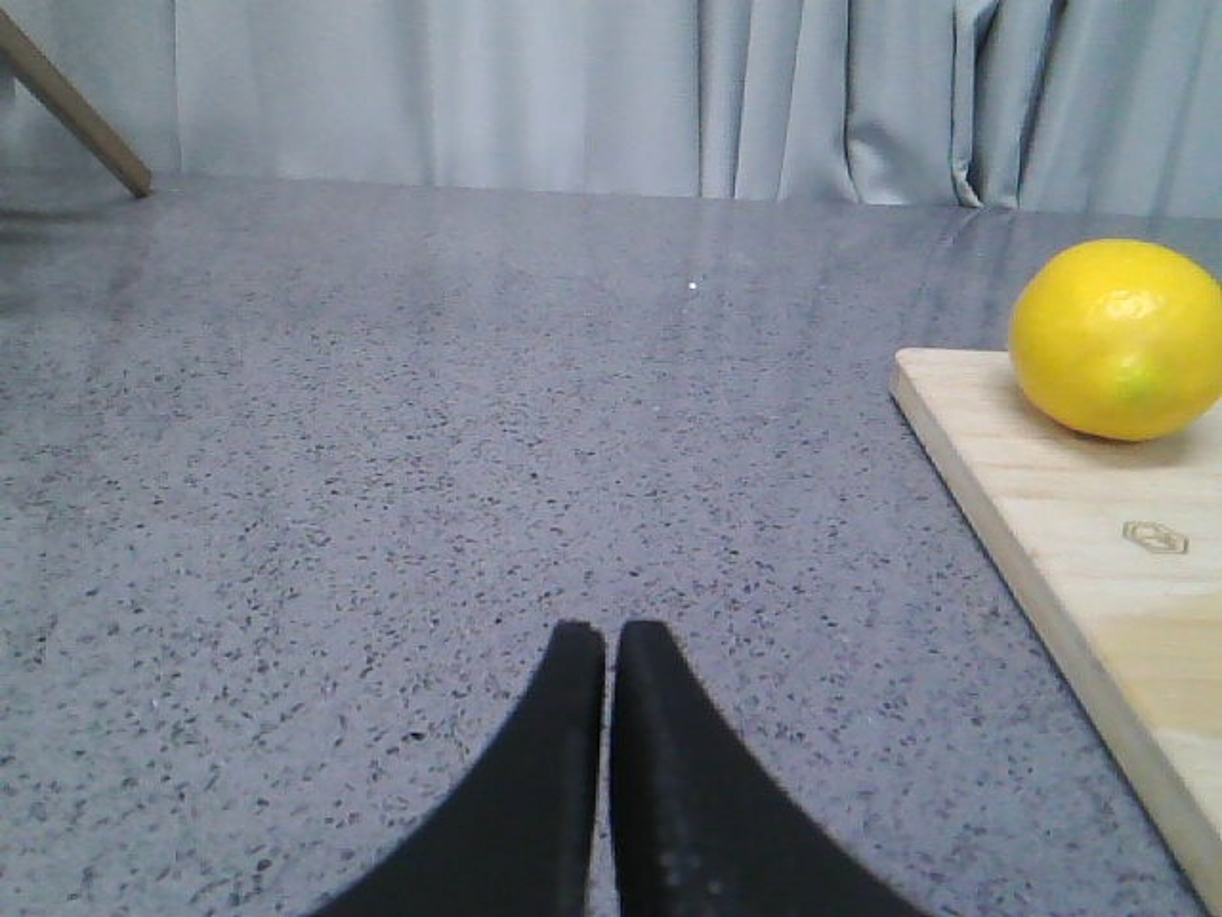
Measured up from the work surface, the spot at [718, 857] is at 11cm.
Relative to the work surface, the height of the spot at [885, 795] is 0cm.
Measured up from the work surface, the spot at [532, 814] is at 11cm.
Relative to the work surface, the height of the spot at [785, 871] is 11cm.
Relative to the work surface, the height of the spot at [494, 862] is 11cm.
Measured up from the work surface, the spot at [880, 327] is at 0cm.
